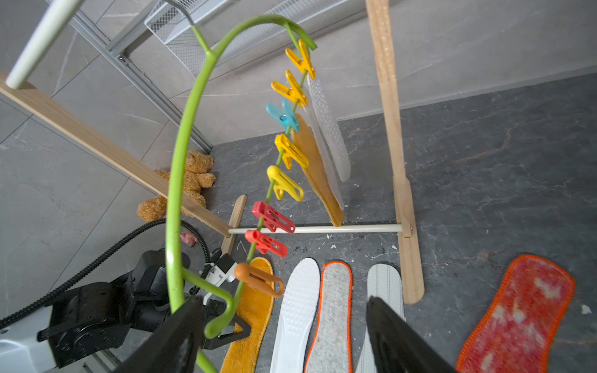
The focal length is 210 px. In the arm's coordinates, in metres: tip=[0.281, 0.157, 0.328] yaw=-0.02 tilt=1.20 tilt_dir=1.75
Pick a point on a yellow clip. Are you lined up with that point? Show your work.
Yellow clip: pixel (284, 184)
Going straight down, the gripper lands at: (381, 351)
Offset right in the picture: about -0.040 m
Offset up in the picture: about 0.133 m
Picture right, in the arm's axes = (cos(yaw), sin(yaw)) = (cos(-0.02), sin(-0.02)) = (1.000, -0.020)
Picture up, in the arm's axes = (-sin(yaw), cos(yaw)) = (0.020, 1.000)
Move = offset right * picture right + offset up * picture up = -0.040 * (1.000, -0.020) + 0.133 * (0.020, 1.000) = (-0.037, 0.134) m
New position = tip + move = (0.281, 0.157) + (-0.037, 0.134) = (0.244, 0.291) m
Distance to move = sqrt((-0.037)^2 + 0.134^2) = 0.139 m
Lined up (within 0.02 m)? 0.139 >= 0.02, so no
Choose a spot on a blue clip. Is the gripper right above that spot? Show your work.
Blue clip: pixel (287, 119)
Going straight down, the gripper lands at: (381, 351)
Offset right in the picture: about -0.024 m
Offset up in the picture: about 0.206 m
Picture right, in the arm's axes = (cos(yaw), sin(yaw)) = (cos(-0.02), sin(-0.02)) = (1.000, -0.020)
Picture up, in the arm's axes = (-sin(yaw), cos(yaw)) = (0.020, 1.000)
Move = offset right * picture right + offset up * picture up = -0.024 * (1.000, -0.020) + 0.206 * (0.020, 1.000) = (-0.020, 0.206) m
New position = tip + move = (0.281, 0.157) + (-0.020, 0.206) = (0.261, 0.363) m
Distance to move = sqrt((-0.020)^2 + 0.206^2) = 0.207 m
Lined up (within 0.02 m)? 0.207 >= 0.02, so no
